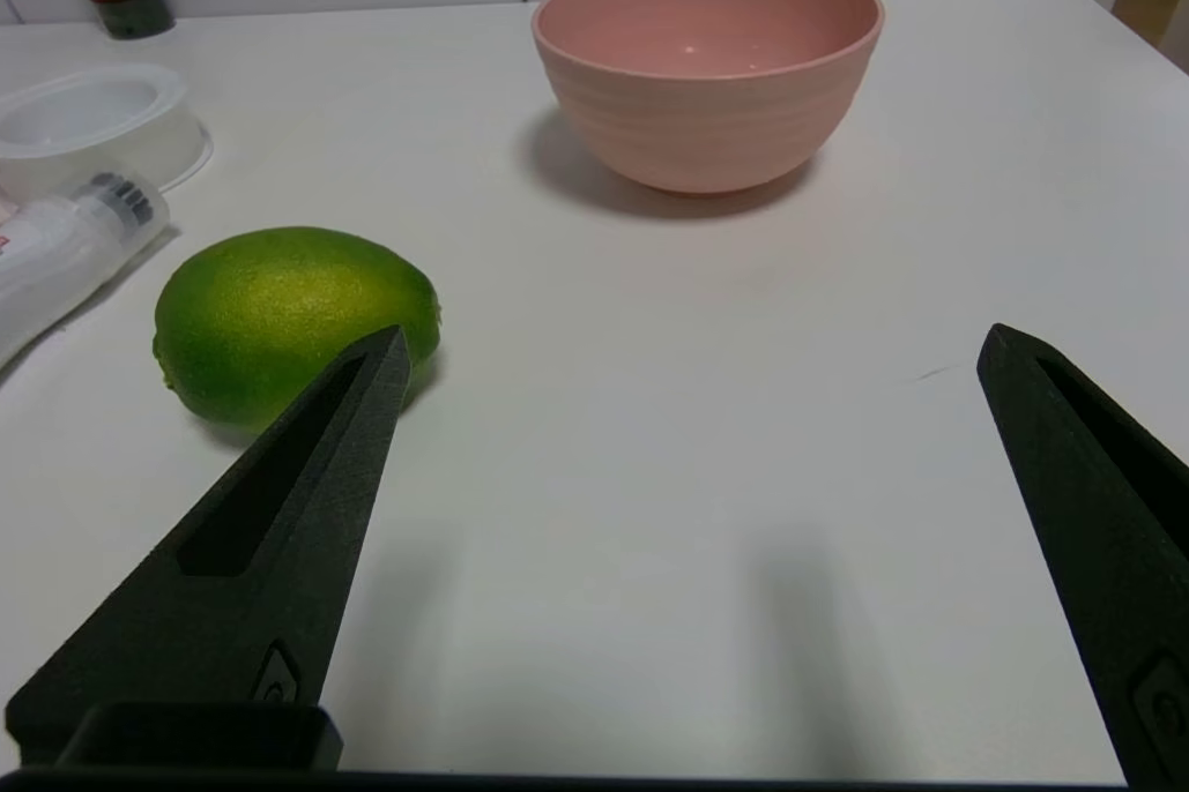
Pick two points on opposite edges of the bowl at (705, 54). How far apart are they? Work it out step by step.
Actual size ~ 12.8 cm
Opposite edges: (548, 77), (862, 77)
Size in pixels = 862 - 548 = 314 px
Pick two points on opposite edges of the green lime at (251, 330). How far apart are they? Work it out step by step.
Actual size ~ 8.1 cm
Opposite edges: (161, 366), (413, 267)
Size in pixels = sqrt((413 - 161)**2 + (366 - 267)**2) = 271 px
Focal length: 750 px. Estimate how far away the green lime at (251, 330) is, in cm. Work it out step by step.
Depth = focal length * actual size / size in pixels = 750 * 8.1 / 271 = 22.4 cm
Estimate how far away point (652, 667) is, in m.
0.19
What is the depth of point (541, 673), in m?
0.19
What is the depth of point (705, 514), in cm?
22.5
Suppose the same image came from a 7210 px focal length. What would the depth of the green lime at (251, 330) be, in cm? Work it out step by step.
Depth = focal length * actual size / size in pixels = 7210 * 8.1 / 271 = 215.5 cm
